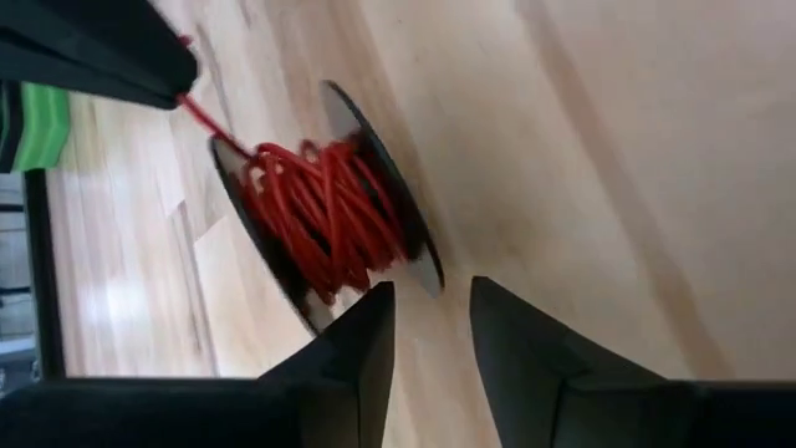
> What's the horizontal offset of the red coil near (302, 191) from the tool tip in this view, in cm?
3.7 to the left
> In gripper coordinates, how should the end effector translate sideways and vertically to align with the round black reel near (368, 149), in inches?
0.8 to the left; 1.5 up
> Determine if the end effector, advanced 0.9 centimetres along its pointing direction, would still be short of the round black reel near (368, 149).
Yes
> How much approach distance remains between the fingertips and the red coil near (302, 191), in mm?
11
